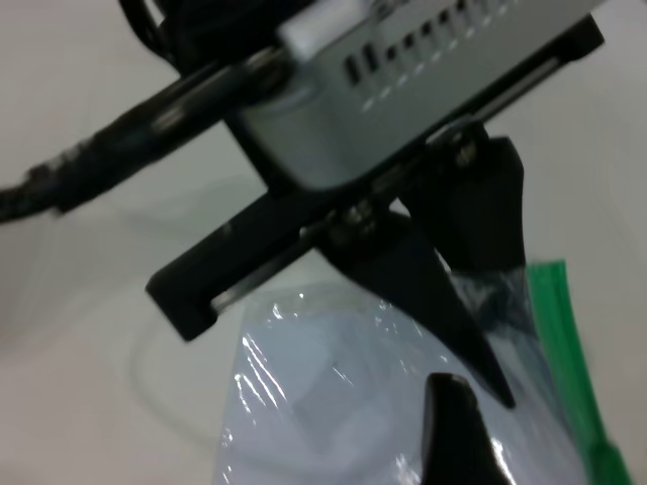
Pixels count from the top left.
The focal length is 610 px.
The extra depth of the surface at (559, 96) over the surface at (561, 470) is 100 millimeters.
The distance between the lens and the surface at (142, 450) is 279 millimeters.
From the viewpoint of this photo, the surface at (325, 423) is 268 millimeters away.
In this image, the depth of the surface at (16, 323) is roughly 330 millimeters.
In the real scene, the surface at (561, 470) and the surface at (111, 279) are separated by 236 millimeters, point to point.
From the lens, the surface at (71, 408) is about 297 millimeters away.
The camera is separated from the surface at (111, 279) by 333 millimeters.
